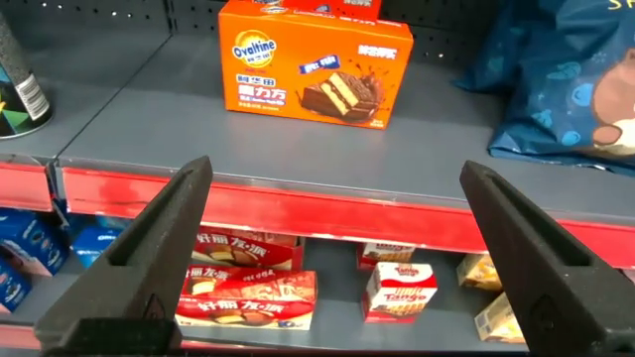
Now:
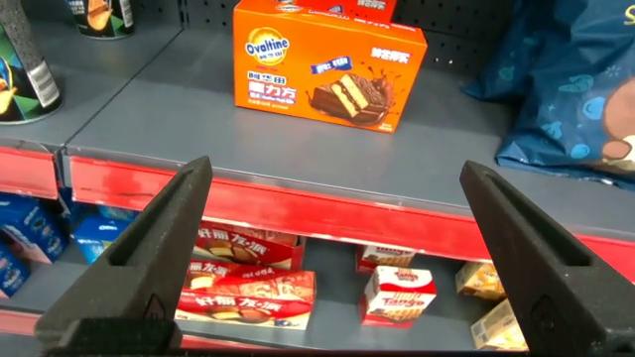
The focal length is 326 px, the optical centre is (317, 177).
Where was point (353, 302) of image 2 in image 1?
[356, 300]
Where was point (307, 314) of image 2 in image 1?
[309, 314]
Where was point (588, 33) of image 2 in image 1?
[573, 20]
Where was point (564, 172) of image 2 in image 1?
[556, 159]
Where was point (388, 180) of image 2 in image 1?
[381, 177]
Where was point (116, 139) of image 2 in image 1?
[108, 148]
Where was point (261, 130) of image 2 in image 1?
[253, 132]
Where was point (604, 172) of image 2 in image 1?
[597, 157]
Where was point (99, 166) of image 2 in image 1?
[93, 176]
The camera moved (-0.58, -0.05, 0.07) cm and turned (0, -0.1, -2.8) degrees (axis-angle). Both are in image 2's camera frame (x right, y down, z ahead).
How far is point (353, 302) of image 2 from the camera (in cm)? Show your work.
Same point in image 1: (356, 300)
Lens distortion: small
Corrected for the turn = (356, 300) rotated by (0, 0.1, 2.8) degrees = (351, 302)
Disparity in x = 351 − 353 = -2 px, too small to triangulate
Depth ≈ 67.1 cm
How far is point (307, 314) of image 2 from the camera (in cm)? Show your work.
Same point in image 1: (309, 314)
Lens distortion: small
Corrected for the turn = (309, 314) rotated by (0, 0.1, 2.8) degrees = (303, 313)
Disparity in x = 303 − 307 = -4 px, too small to triangulate
Depth ≈ 58.1 cm
